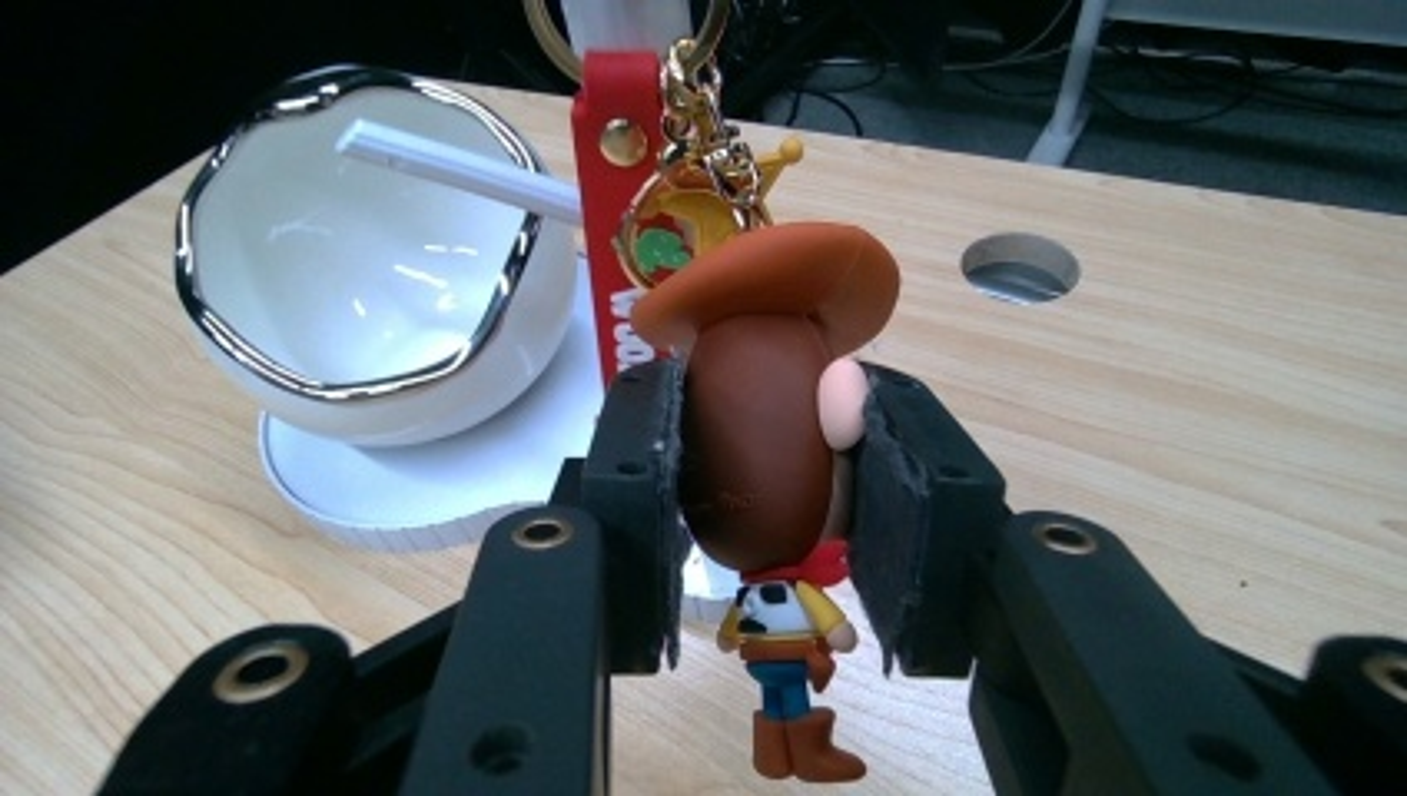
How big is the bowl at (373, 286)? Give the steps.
Actual size ~ 13.1 cm
Edges: (241, 123), (515, 397)
Size in pixels = sqrt((515 - 241)**2 + (397 - 123)**2) = 387 px
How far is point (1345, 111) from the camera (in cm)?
146.5
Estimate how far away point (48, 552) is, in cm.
29.0
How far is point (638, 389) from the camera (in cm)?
9.6
